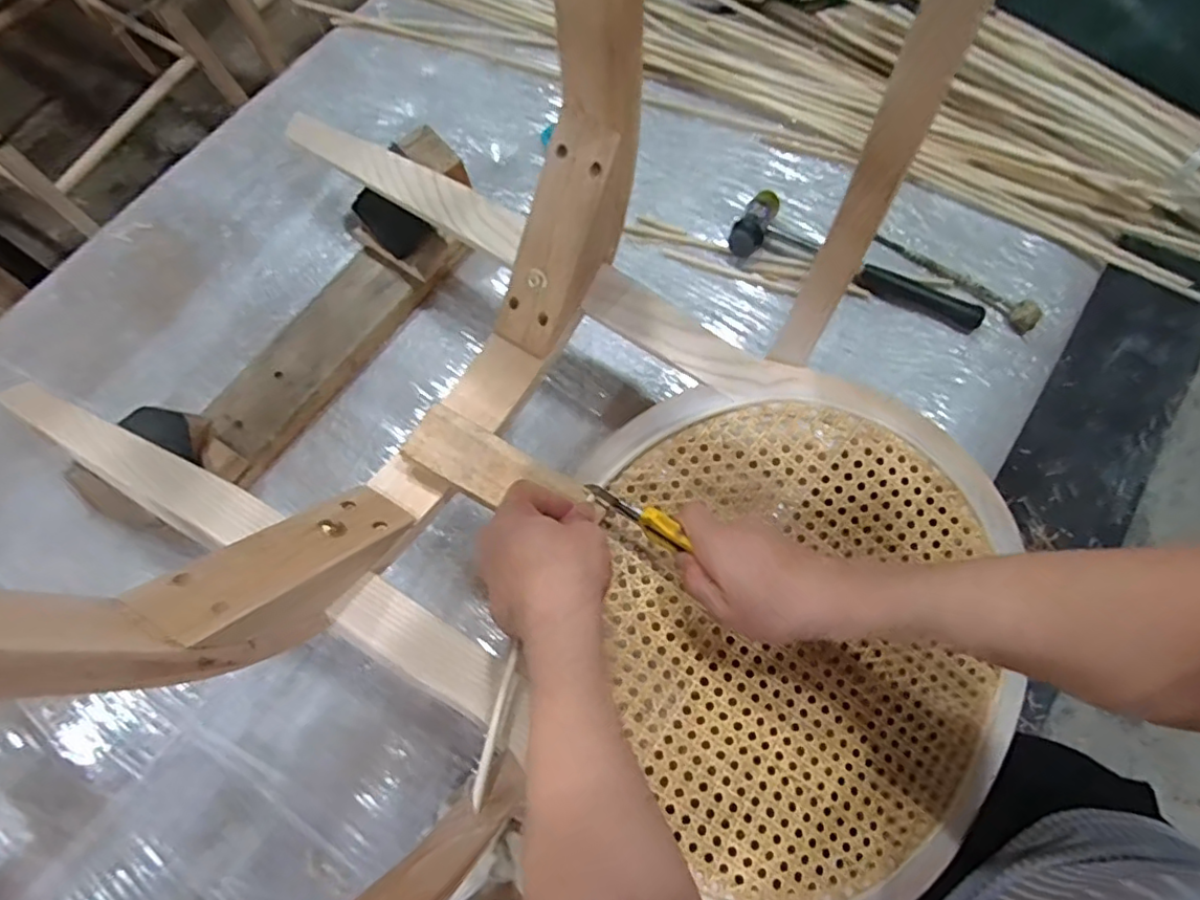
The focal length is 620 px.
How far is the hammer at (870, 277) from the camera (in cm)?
66.5
